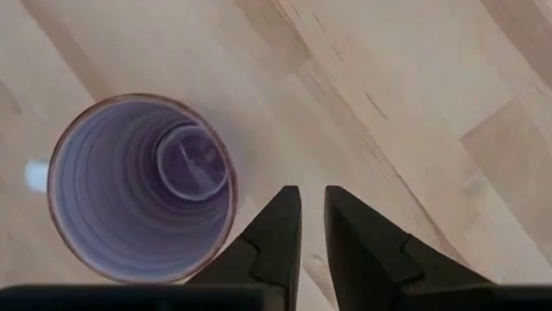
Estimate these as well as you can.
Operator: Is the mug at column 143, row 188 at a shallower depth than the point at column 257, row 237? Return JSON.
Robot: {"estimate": false}
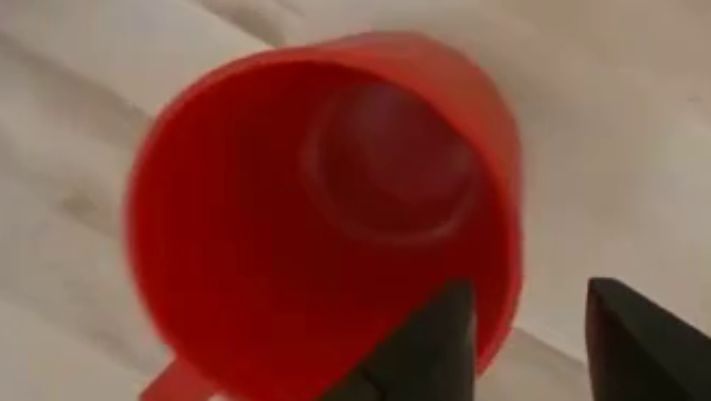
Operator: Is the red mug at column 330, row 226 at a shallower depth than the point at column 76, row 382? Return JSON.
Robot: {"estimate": true}
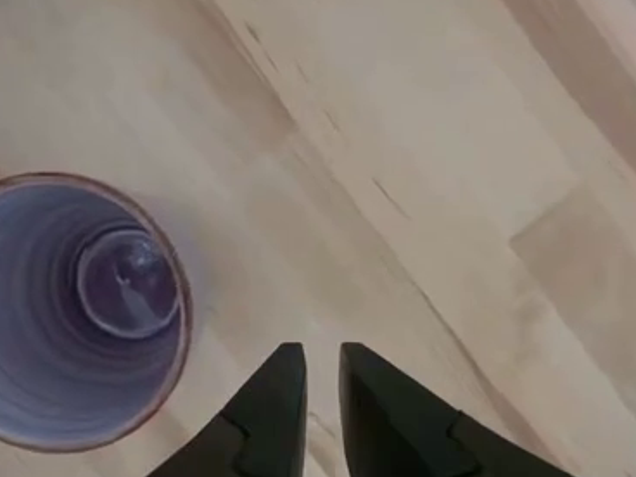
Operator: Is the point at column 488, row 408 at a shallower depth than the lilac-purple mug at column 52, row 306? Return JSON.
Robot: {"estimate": false}
